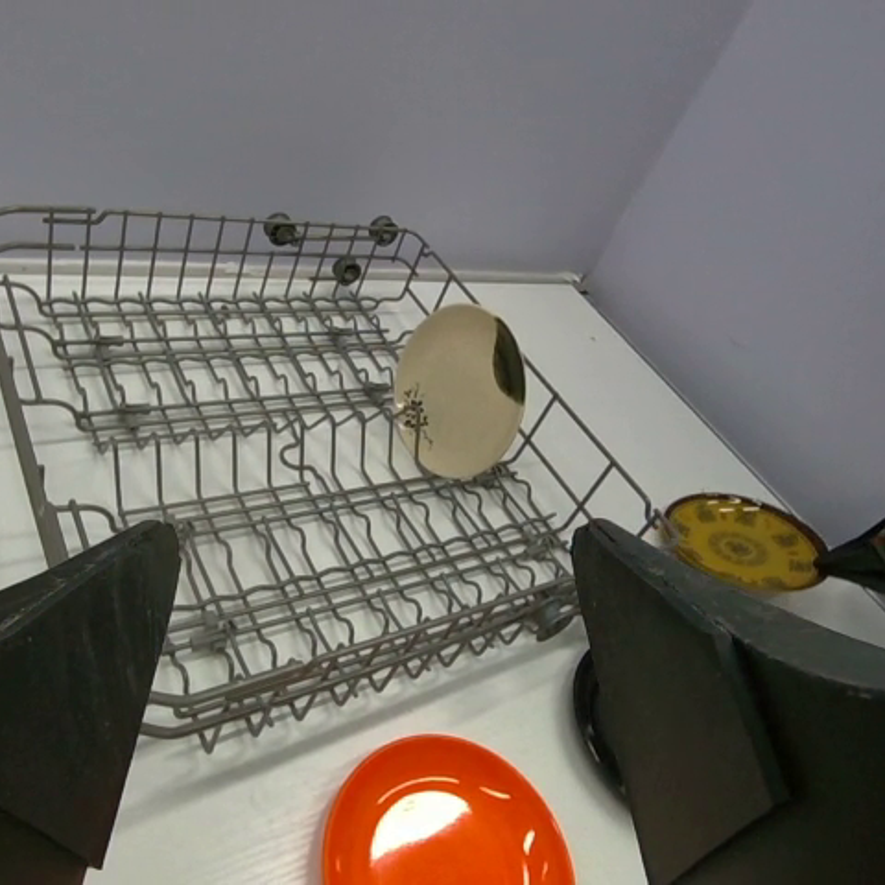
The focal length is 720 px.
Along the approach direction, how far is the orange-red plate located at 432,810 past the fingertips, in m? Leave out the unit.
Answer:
0.022
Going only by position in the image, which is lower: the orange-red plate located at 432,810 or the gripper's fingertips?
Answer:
the orange-red plate located at 432,810
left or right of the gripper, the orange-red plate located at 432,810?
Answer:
right
